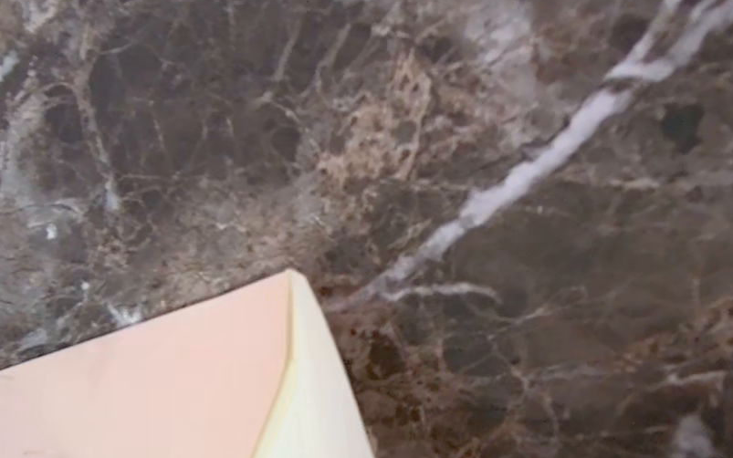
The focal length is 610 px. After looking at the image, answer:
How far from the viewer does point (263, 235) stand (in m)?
0.155

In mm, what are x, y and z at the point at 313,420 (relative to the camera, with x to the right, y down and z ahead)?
(-12, 42, 138)

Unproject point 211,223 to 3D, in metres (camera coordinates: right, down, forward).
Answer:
(-0.039, 0.000, 0.162)

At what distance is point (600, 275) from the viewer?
0.120 meters

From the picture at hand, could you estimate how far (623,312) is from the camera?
0.117 meters

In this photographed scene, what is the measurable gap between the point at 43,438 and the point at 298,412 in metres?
0.086

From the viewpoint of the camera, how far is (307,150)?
6.04 inches

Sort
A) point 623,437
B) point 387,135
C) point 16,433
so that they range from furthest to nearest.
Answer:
1. point 16,433
2. point 387,135
3. point 623,437

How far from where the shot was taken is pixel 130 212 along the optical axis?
17.4 cm

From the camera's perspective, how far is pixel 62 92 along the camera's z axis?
191 mm

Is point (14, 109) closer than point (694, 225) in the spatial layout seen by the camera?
No

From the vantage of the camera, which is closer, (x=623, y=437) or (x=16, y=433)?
(x=623, y=437)

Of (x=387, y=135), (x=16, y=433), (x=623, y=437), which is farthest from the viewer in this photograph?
(x=16, y=433)

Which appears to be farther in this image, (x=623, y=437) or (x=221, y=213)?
(x=221, y=213)

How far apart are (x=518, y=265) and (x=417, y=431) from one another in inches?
1.57

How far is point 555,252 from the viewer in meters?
0.125

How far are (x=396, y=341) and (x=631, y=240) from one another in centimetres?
5.3

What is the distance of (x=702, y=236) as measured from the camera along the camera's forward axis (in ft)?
0.373

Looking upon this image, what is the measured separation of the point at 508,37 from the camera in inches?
5.39

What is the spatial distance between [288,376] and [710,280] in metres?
0.092

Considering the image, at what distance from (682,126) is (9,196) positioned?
18.3 cm

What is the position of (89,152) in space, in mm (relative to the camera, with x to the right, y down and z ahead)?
(-76, -18, 183)

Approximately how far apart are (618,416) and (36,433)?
15.9cm
